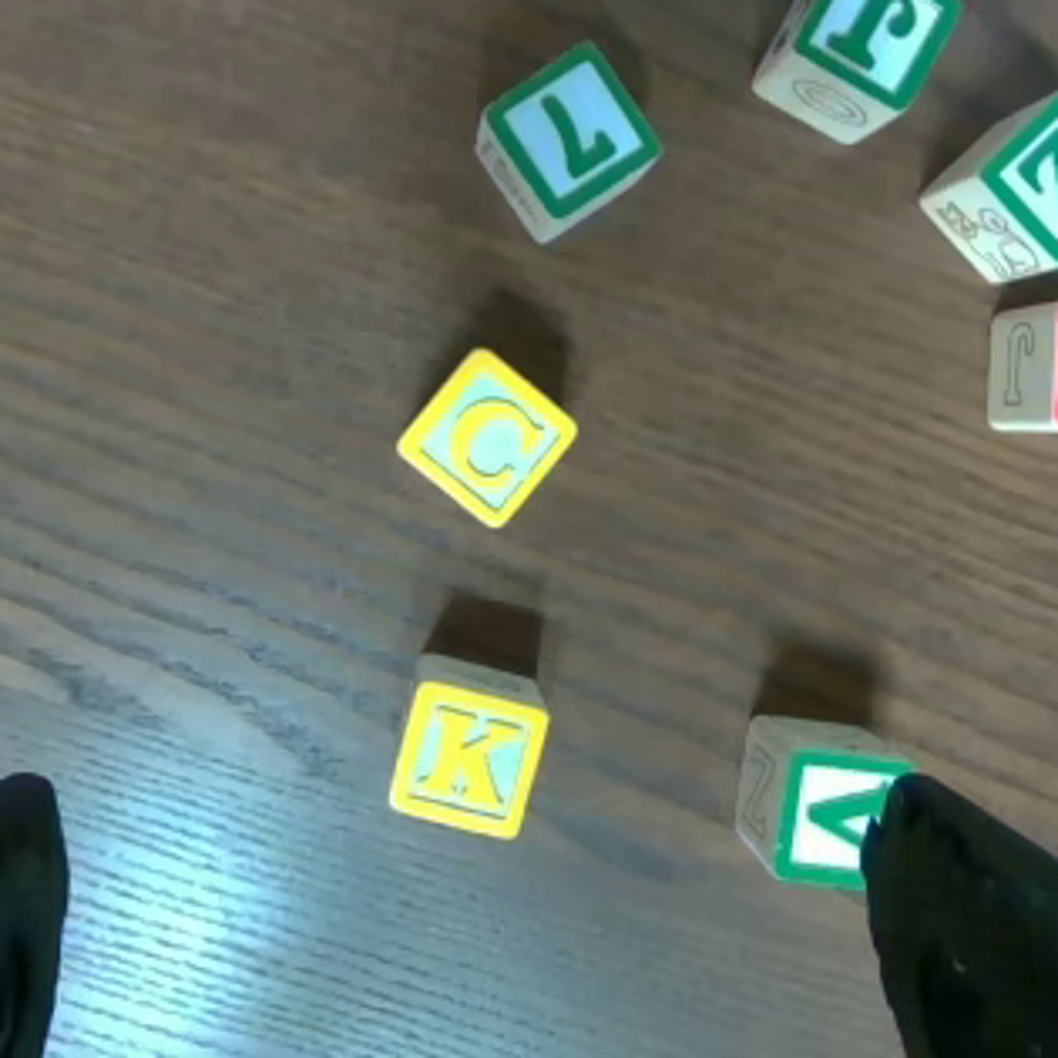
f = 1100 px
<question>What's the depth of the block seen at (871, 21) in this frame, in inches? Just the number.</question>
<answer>9.6</answer>
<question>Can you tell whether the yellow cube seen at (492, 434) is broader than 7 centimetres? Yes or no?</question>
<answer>No</answer>
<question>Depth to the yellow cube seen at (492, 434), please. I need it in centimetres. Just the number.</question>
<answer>24.1</answer>
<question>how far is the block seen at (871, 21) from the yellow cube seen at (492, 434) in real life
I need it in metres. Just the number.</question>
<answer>0.126</answer>
